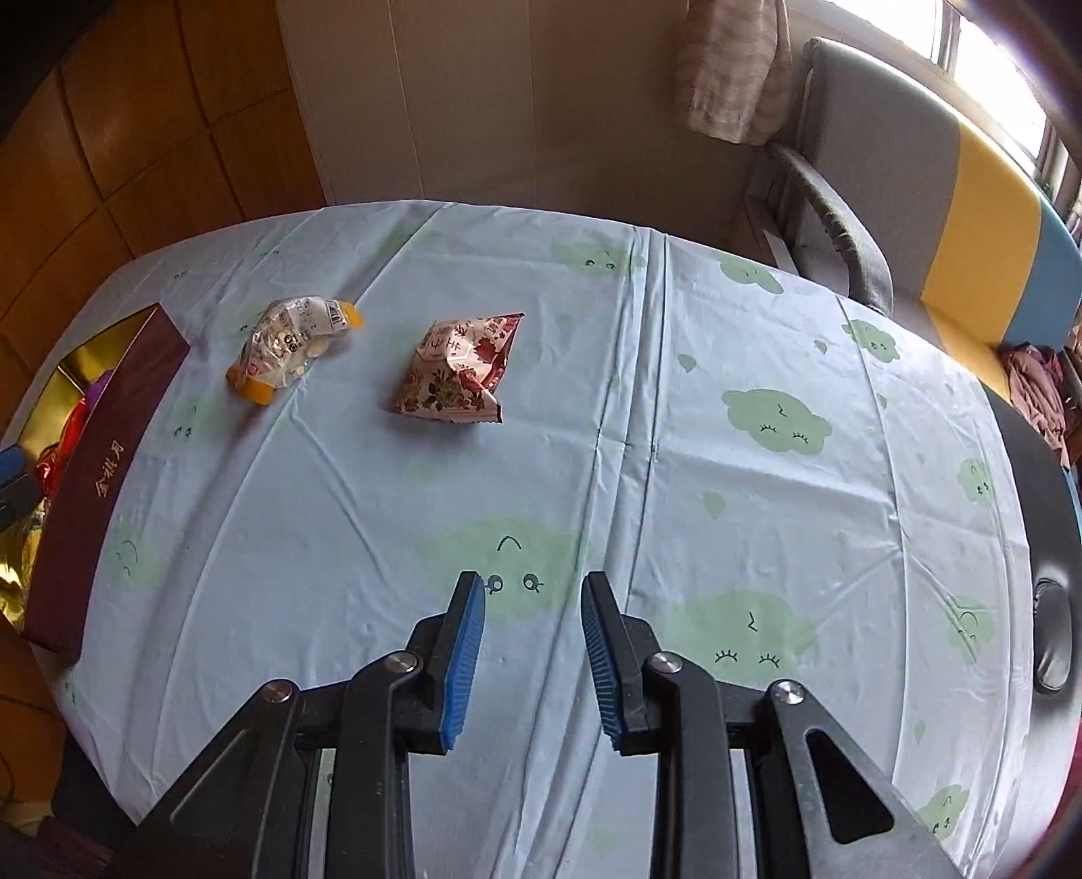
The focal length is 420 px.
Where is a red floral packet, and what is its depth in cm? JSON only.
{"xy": [460, 361], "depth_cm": 18.9}
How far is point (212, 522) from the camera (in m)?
0.172
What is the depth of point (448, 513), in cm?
17.6
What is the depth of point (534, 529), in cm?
17.3
